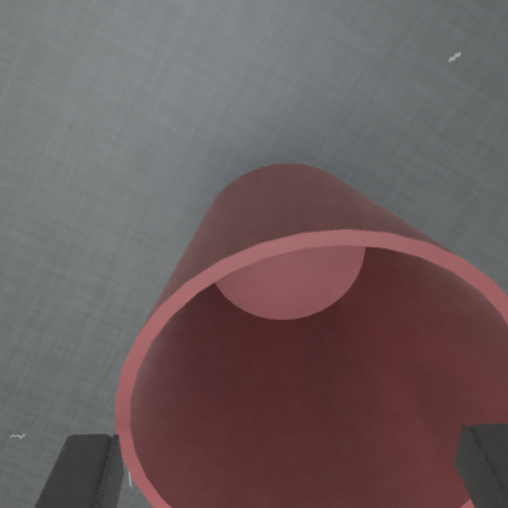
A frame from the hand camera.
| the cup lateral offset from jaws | right by 1.8 cm |
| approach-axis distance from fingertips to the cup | 7.2 cm |
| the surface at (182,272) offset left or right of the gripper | left by 2.1 cm |
